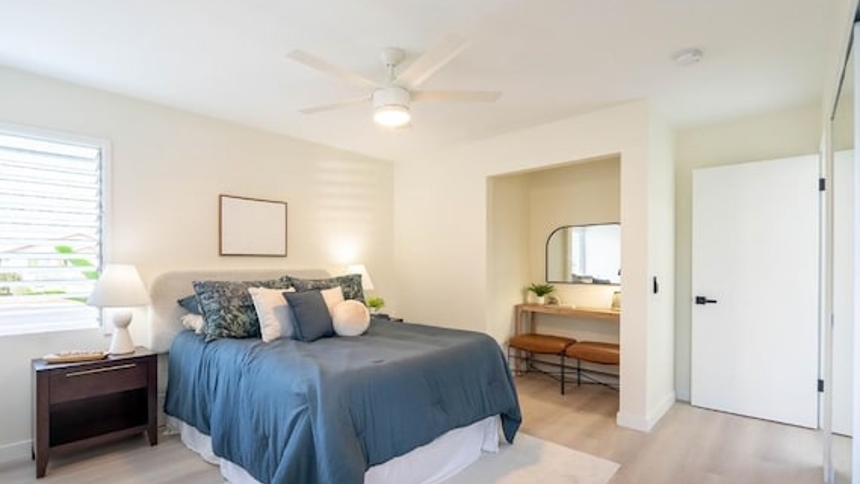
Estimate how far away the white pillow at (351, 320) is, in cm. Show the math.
Opposite edges: (331, 317), (371, 317)
Real span ≈ 28.2 cm
Span in the image = 371 - 331 = 40 px
Focal length ≈ 420 px
Depth = focal length · real span / span in the image = 420 · 28.2 / 40 = 296.1 cm
